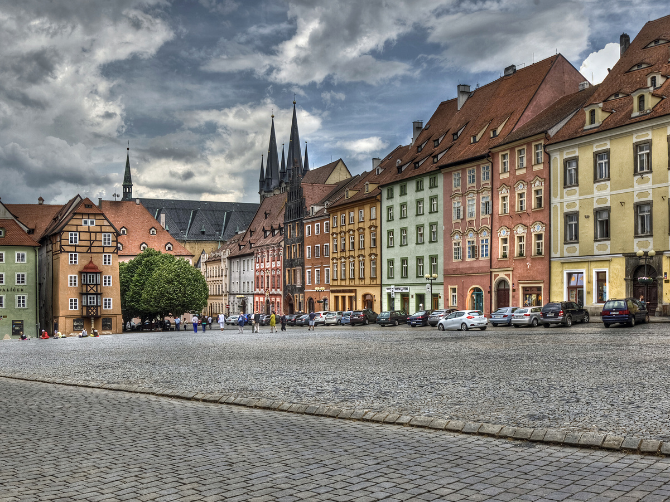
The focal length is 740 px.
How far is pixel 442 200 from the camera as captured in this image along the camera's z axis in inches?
2469

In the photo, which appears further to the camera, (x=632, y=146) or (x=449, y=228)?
(x=449, y=228)

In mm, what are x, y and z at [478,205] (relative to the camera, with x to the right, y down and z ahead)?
(11141, -3542, 58047)

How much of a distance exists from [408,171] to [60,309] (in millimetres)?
38237

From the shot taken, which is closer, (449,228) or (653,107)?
(653,107)

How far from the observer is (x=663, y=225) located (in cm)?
4243

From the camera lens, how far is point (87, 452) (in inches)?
331

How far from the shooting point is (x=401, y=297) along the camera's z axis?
69010 millimetres

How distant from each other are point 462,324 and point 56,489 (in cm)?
3884

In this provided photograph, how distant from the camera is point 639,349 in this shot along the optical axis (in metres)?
22.2

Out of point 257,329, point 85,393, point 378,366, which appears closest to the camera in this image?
point 85,393

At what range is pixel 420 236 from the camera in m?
65.9

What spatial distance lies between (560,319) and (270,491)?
3665cm

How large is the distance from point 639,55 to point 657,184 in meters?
10.9

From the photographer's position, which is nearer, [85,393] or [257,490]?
[257,490]

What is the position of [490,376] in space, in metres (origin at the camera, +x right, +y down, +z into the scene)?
(3.22, 2.61, 15.58)

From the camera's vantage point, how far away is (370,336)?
38.4 meters

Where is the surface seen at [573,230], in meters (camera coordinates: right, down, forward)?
(15.37, -1.29, 48.41)

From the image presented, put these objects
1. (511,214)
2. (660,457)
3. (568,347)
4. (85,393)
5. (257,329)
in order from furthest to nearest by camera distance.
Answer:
(257,329) → (511,214) → (568,347) → (85,393) → (660,457)

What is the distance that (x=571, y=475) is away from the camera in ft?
23.4

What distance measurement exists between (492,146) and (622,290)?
1637cm

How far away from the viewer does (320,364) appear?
20185mm

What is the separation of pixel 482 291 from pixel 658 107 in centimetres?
1955
